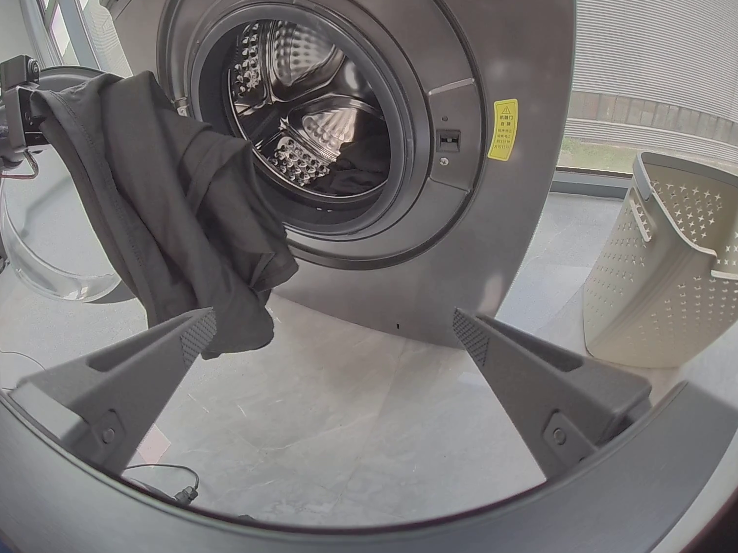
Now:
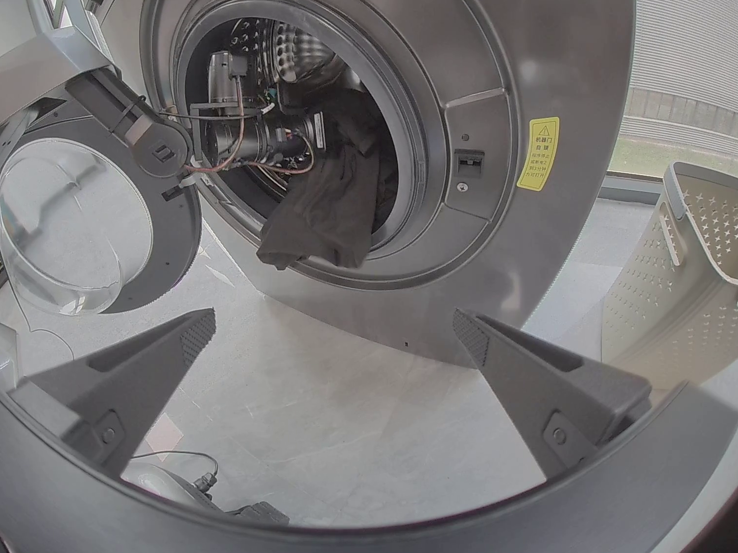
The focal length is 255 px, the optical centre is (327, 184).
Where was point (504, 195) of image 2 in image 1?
[478, 167]
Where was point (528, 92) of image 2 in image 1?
[494, 83]
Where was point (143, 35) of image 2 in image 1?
[160, 31]
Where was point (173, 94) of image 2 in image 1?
[186, 86]
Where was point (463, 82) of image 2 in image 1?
[440, 73]
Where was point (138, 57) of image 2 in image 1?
[154, 52]
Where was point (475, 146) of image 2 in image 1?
[453, 125]
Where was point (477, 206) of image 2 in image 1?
[457, 178]
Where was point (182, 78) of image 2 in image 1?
[198, 72]
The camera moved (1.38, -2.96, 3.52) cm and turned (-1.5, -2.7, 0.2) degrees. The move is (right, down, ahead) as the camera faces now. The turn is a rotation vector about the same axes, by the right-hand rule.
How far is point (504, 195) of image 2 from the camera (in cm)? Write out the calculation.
Same point in image 1: (478, 167)
Lens distortion: too large to triangulate
Depth by eye: about 16.5 cm
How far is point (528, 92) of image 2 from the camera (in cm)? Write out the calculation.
Same point in image 1: (494, 83)
Lens distortion: too large to triangulate
Depth by eye: about 11.8 cm
